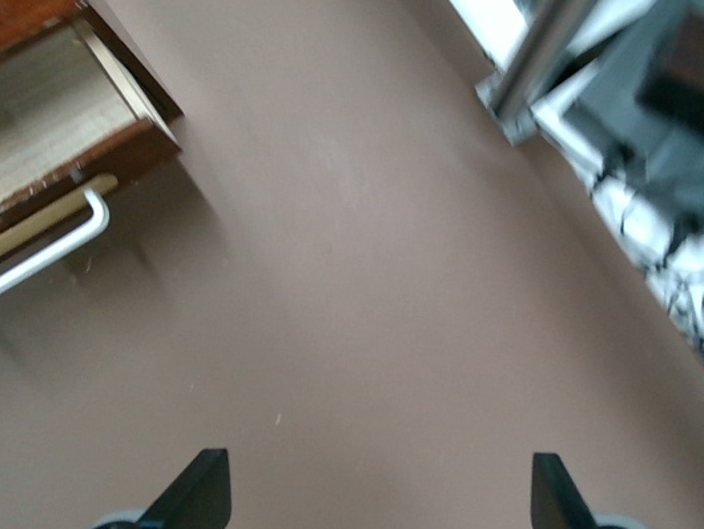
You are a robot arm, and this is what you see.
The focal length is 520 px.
How much approach distance remains between the fingertips and the handle at pixel (84, 196)? 11.1in
Using the camera on my hand, how far up or down is the handle at pixel (84, 196) from where I point? up 3.8in
Is the handle at pixel (84, 196) to your left, gripper-wise? True or false? true
